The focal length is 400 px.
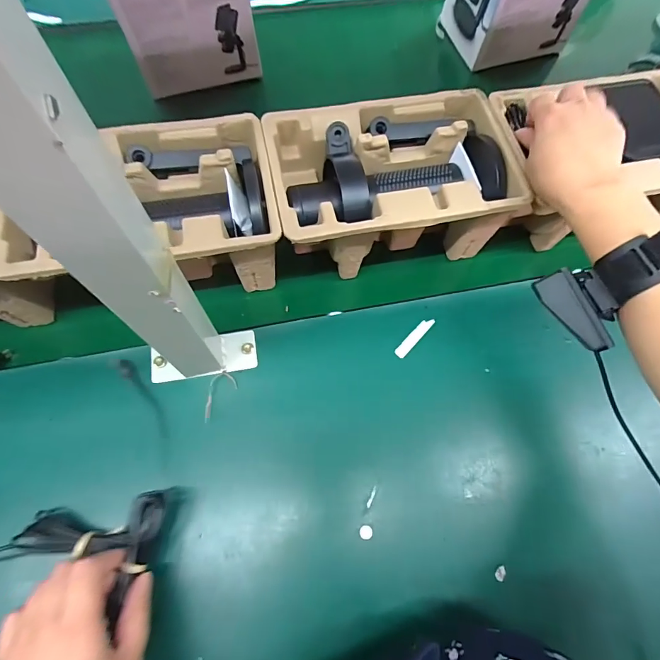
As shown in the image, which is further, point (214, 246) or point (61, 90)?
point (214, 246)

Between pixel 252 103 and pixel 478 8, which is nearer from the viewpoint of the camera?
pixel 478 8

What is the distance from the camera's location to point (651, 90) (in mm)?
414

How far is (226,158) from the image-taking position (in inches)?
14.21

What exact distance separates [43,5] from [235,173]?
1.505 ft

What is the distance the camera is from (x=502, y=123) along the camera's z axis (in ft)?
1.276

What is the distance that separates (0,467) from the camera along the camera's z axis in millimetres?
364

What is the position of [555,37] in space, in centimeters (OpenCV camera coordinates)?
(31.8, -41.3, 56.4)

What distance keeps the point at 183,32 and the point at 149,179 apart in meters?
0.237

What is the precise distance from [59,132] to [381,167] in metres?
0.318

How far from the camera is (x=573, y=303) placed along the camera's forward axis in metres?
0.315

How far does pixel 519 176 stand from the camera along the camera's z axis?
0.368 meters

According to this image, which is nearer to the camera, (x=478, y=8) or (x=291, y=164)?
(x=291, y=164)

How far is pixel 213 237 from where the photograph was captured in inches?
12.92

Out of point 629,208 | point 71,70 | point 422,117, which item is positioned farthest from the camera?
point 71,70

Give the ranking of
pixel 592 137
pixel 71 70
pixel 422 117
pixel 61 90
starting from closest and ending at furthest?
pixel 61 90, pixel 592 137, pixel 422 117, pixel 71 70

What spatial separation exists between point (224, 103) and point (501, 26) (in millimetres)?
403

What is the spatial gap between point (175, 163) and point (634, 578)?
1.802 ft

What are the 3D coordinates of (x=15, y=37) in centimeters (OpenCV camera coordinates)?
(-9.6, -8.9, 12.2)

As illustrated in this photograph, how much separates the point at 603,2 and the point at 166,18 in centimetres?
120.7

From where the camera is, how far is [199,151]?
1.270 feet

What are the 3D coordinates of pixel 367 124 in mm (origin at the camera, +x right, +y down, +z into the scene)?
(37, -203, 394)

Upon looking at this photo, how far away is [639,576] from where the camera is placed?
33.6 centimetres
